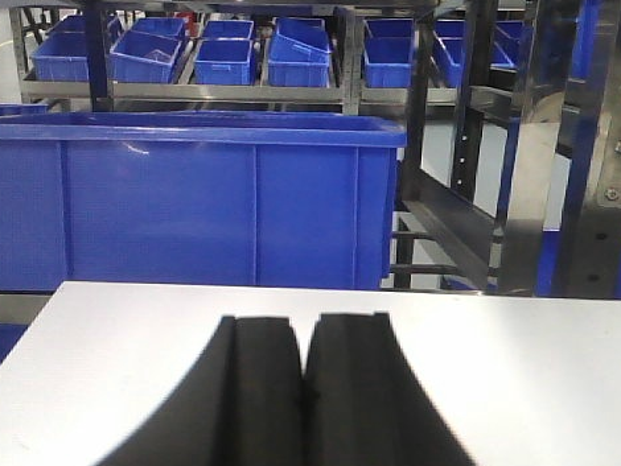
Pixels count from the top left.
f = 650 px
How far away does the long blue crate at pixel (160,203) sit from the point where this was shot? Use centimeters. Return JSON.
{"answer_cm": 63.6}
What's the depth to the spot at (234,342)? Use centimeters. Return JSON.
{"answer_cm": 10.5}
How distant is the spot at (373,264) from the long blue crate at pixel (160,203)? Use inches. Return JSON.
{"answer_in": 8.6}
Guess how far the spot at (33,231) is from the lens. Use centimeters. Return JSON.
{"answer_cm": 64.7}
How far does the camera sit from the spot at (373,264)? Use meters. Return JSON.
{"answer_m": 0.652}
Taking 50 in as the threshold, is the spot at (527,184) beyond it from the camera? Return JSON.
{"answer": false}
